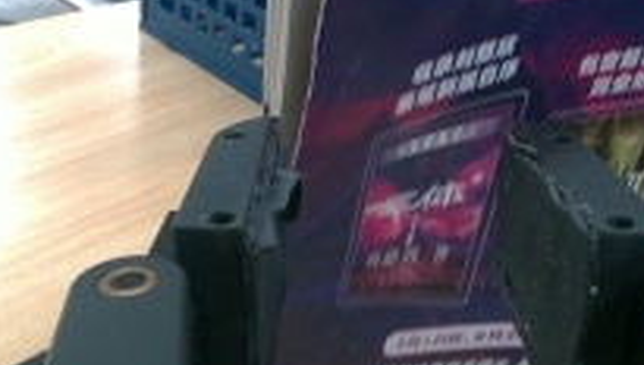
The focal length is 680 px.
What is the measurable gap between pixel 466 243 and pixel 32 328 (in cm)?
17.6

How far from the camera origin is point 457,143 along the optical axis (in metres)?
0.159

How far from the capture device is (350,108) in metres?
0.147

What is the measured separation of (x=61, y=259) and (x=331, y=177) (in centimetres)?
18.4

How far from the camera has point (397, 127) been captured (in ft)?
0.502

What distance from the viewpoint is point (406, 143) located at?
0.156 meters

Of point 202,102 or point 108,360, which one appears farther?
point 202,102

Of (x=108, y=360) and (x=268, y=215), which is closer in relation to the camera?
(x=108, y=360)

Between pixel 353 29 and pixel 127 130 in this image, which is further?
pixel 127 130

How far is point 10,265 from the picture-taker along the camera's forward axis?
29.0cm

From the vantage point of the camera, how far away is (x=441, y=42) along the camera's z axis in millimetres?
142

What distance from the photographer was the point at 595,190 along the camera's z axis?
8.5cm

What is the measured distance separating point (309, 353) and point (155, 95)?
10.54 inches

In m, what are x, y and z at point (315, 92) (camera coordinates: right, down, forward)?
(-0.001, -0.019, 0.143)

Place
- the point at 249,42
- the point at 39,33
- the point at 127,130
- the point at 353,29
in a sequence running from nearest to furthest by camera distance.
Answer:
the point at 353,29 < the point at 127,130 < the point at 249,42 < the point at 39,33

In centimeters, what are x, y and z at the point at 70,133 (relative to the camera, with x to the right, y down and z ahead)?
(-13.6, -2.6, 37.4)

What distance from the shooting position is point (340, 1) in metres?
0.132

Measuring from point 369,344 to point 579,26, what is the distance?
104mm

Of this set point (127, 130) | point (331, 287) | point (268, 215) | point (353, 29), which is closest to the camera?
point (268, 215)

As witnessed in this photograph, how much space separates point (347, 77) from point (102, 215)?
0.702 ft

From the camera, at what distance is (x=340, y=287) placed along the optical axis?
0.180 metres

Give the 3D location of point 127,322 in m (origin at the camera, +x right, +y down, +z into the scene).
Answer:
(-0.019, 0.014, 0.068)
